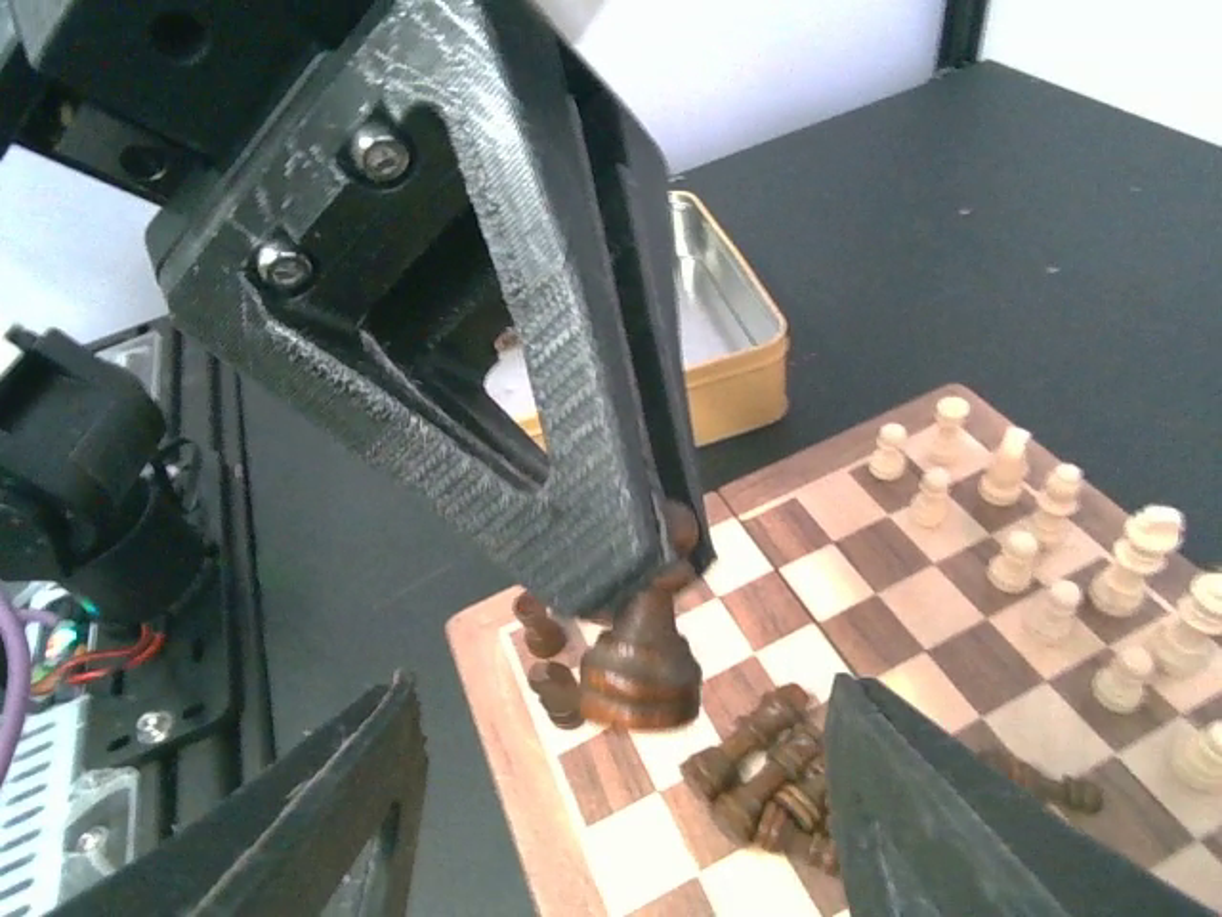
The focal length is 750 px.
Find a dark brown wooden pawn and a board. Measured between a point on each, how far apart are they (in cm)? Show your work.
Dark brown wooden pawn: pixel (711, 768), depth ≈ 26.1 cm
Board: pixel (825, 583), depth ≈ 32.0 cm
Offset across the image ≈ 8.0 cm
Depth offset = 32.0 − 26.1 = 5.9 cm
Straight-line distance = √(offset across the image² + depth offset²) = √(8.0² + 5.9²) = 9.9 cm
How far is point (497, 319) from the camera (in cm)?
13.1
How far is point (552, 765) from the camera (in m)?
0.289
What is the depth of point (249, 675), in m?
0.368
